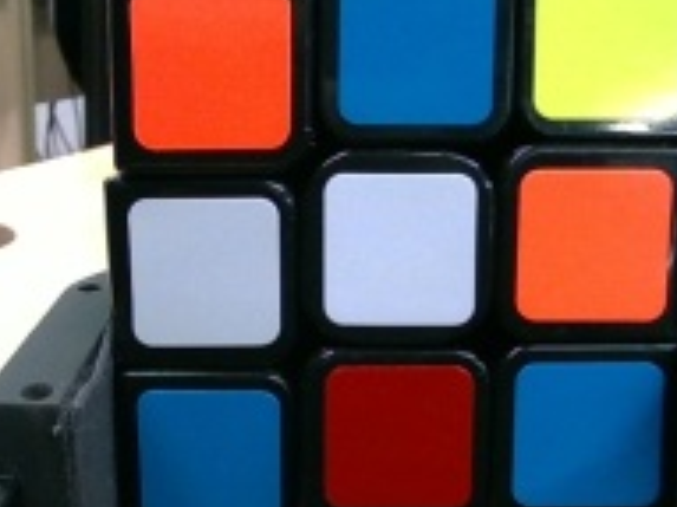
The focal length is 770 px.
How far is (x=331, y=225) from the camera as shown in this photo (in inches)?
3.22

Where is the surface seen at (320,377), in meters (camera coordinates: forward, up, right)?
(0.083, -0.014, -0.002)

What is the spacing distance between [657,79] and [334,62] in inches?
1.29

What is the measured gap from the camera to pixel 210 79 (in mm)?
79

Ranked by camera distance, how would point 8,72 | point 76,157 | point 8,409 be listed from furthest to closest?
point 8,72, point 76,157, point 8,409

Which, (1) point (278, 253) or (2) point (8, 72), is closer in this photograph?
(1) point (278, 253)

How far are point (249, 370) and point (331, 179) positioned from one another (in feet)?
0.07

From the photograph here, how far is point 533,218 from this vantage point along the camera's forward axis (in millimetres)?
82

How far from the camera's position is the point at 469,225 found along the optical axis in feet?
0.27

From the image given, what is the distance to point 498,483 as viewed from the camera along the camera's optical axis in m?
0.09

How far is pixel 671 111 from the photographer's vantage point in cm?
8.2

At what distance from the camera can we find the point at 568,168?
0.266ft

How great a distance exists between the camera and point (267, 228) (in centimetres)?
8.2

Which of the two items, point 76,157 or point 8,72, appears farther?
point 8,72

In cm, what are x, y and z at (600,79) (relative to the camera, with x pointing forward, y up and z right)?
(8.1, 1.7, 2.6)

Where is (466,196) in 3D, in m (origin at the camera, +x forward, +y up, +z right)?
(0.082, 0.006, 0.013)

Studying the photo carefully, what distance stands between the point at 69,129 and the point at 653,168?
207.2cm

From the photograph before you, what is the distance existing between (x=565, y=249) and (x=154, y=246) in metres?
0.04

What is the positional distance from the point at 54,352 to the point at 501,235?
4.9 cm

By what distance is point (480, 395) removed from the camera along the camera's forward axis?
84 mm

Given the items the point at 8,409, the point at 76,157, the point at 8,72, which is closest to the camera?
the point at 8,409
